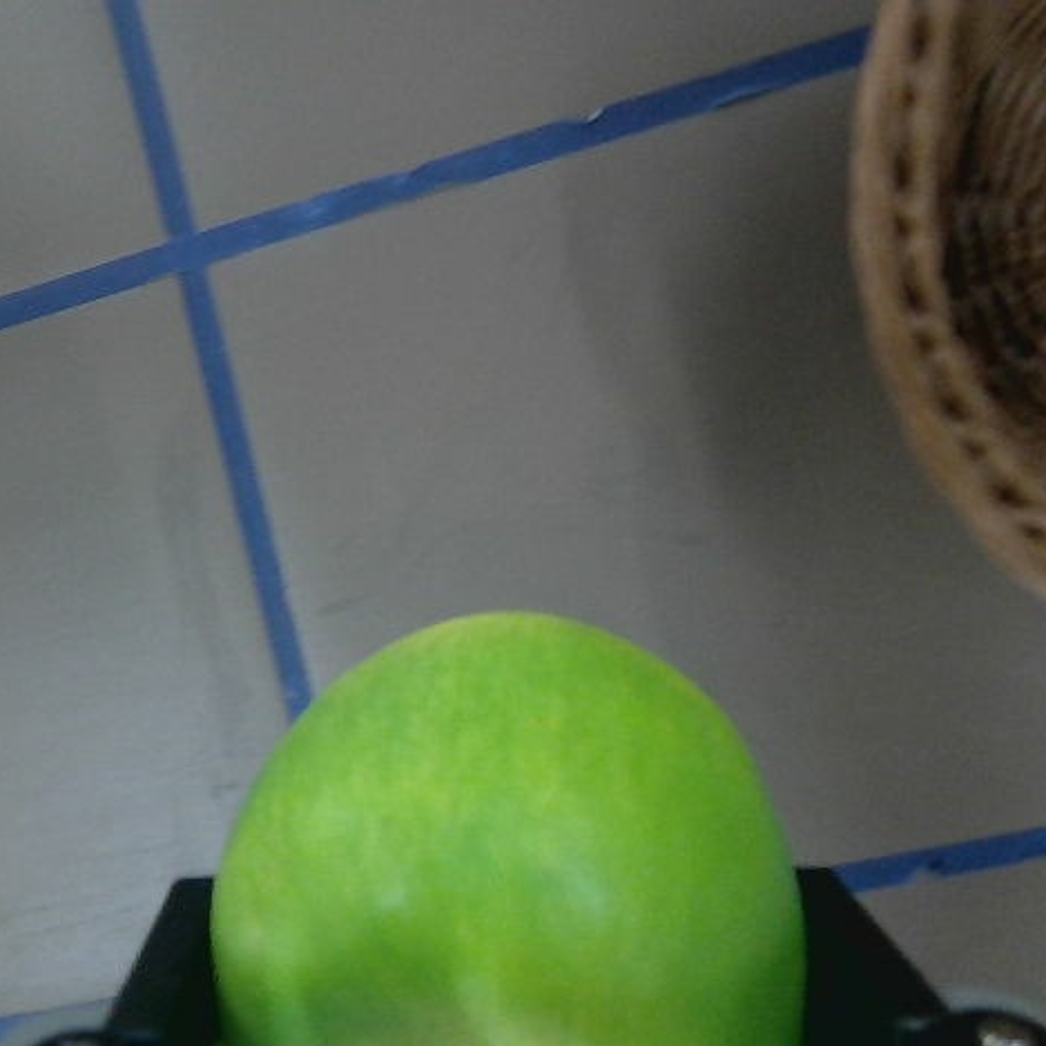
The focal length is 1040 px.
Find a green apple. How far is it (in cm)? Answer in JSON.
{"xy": [509, 853], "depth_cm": 12.6}
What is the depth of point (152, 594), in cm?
33.6
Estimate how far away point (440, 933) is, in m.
0.126
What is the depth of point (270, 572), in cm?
33.0
